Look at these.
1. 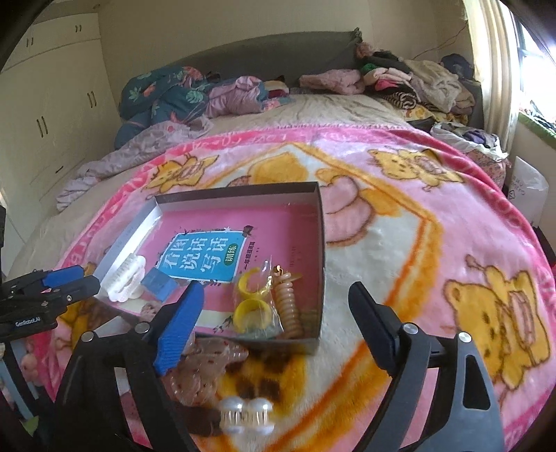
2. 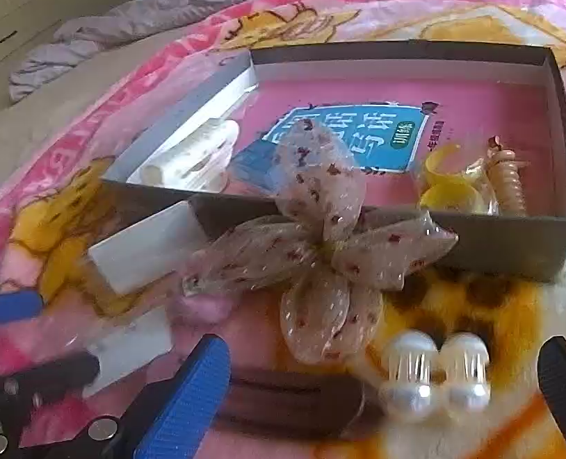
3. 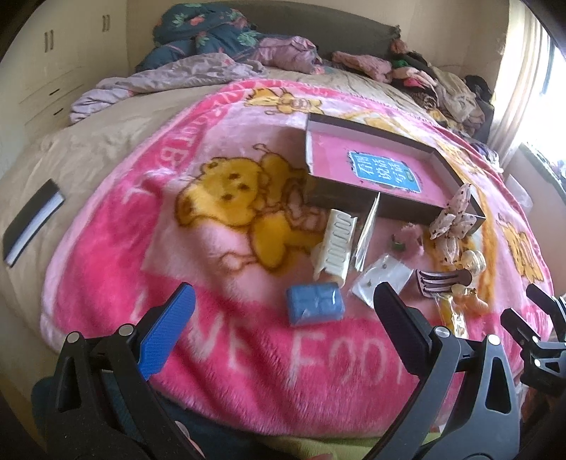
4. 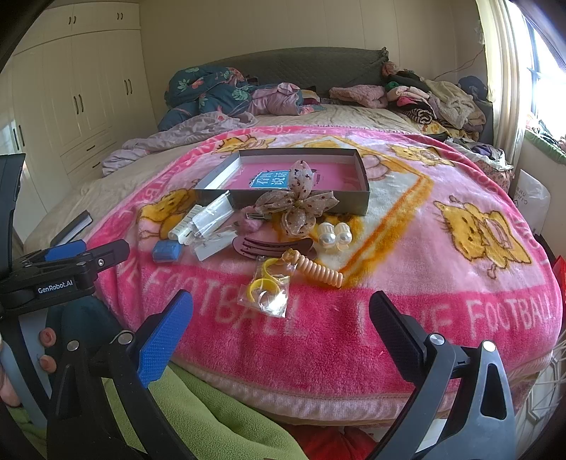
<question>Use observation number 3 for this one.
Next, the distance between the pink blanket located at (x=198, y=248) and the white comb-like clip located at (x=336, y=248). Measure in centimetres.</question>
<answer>12.2</answer>
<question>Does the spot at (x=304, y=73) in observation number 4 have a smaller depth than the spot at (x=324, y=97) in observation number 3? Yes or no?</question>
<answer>no</answer>
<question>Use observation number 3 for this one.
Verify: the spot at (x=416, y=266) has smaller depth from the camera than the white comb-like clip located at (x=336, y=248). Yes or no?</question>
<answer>no</answer>
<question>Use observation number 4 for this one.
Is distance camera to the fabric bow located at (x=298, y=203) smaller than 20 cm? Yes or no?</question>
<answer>no</answer>
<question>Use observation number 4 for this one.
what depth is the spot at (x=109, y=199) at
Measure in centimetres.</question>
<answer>55.5</answer>
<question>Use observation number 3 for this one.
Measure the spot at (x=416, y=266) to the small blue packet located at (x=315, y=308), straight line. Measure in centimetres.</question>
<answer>14.1</answer>
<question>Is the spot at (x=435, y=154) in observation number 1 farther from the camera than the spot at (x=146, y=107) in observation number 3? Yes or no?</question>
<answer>no</answer>
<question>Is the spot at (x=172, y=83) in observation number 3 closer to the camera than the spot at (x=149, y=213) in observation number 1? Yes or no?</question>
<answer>no</answer>
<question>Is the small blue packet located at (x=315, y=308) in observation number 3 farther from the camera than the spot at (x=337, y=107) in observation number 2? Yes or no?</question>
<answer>no</answer>
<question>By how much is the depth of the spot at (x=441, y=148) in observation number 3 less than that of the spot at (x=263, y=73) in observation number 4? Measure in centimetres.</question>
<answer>125.3</answer>
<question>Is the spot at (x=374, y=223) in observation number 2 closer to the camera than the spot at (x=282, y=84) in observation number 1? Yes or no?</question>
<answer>yes</answer>
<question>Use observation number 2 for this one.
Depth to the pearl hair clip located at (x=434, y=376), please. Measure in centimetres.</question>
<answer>15.0</answer>
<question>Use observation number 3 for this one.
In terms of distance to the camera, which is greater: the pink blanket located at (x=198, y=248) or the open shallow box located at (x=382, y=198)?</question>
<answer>open shallow box</answer>
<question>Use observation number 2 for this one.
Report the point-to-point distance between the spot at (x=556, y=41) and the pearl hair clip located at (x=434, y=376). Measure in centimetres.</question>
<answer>42.8</answer>
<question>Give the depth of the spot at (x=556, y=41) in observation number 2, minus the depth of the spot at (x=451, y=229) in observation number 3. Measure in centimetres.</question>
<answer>15.7</answer>
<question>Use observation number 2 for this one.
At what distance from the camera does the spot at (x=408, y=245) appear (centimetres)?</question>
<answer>16.7</answer>
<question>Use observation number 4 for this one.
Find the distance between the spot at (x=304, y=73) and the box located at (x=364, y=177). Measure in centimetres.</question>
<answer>197.7</answer>
